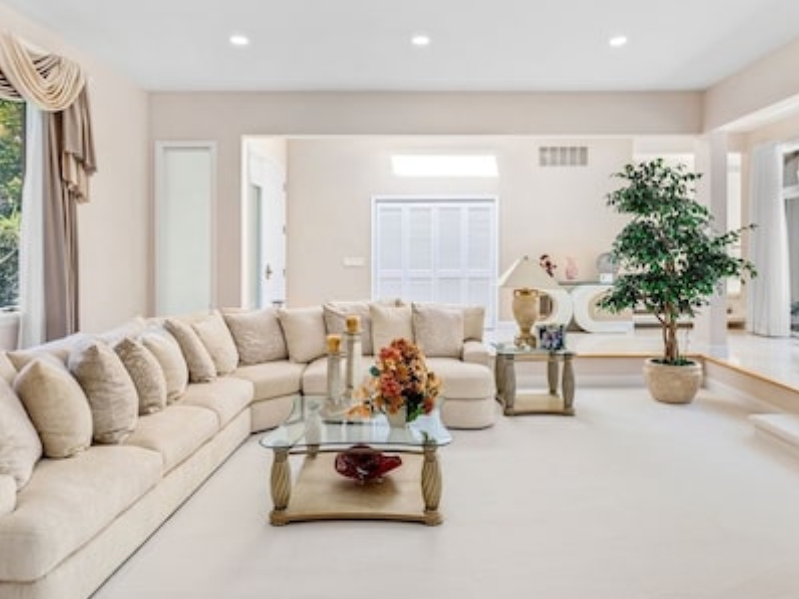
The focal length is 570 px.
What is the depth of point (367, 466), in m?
3.000
